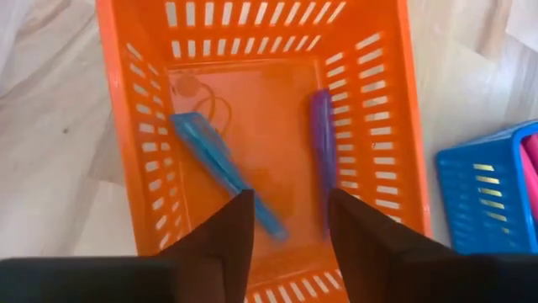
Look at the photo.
Q1. An arm moving in from the image's left side grabs the first object it reaches horizontally. Which is it, the blue marker located at column 224, row 172 or the purple marker located at column 322, row 151?
A) the purple marker
B) the blue marker
A1. B

Q2. Which direction word would mislead someone about where the purple marker located at column 322, row 151 is relative to the blue marker located at column 224, row 172, right or left?
A) right
B) left
A2. B

